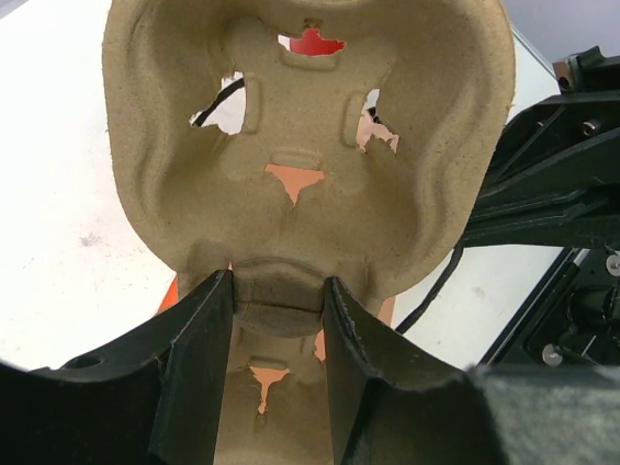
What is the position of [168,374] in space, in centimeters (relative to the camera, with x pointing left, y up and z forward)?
(2.5, -2.5, 7.4)

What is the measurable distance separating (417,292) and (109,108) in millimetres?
486

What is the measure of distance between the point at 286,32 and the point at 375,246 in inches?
2.83

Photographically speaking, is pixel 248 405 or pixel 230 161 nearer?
pixel 230 161

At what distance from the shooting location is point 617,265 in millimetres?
608

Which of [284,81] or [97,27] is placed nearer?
[284,81]

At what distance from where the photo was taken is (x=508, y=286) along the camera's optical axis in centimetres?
58.0

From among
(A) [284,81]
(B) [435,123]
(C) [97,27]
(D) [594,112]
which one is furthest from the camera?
(C) [97,27]

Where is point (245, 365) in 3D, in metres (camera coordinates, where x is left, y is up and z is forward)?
(0.028, -0.057, 0.183)

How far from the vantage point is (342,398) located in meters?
0.086

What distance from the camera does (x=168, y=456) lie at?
0.242ft

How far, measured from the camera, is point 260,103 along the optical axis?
0.485 ft

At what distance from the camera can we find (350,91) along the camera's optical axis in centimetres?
14.3

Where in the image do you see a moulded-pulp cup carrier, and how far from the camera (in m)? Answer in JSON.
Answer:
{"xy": [305, 98], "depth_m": 0.146}

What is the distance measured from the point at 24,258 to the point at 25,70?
21.7cm

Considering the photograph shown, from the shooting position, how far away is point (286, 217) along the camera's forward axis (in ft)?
0.498

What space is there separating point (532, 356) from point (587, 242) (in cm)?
45.8

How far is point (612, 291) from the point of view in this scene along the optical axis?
0.526 m
